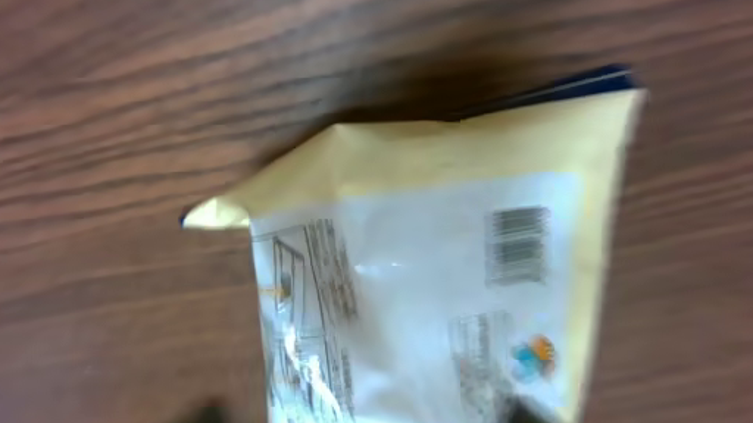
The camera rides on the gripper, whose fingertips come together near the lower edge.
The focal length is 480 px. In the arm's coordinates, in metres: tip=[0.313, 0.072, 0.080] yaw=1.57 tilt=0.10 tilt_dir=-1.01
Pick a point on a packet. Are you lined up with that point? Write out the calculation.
Packet: at (427, 223)
Going straight down, the gripper lands at: (384, 230)
Gap right in the image ~ 0.012 m
Gap up in the image ~ 0.027 m
Image right, in the arm's axes = (cos(yaw), sin(yaw)) = (cos(1.57), sin(1.57)) = (0.001, 1.000)
Image up, in the arm's axes = (-sin(yaw), cos(yaw)) = (-1.000, 0.001)
Move = gap right * image right + gap up * image up = 0.012 * (0.001, 1.000) + 0.027 * (-1.000, 0.001) = (-0.027, 0.012) m
Target = tip + move = (0.313, 0.072) + (-0.027, 0.012) = (0.286, 0.084) m
Distance to move = sqrt((-0.027)**2 + 0.012**2) = 0.030 m
Lined up (within 0.02 m)? 0.030 >= 0.02, so no
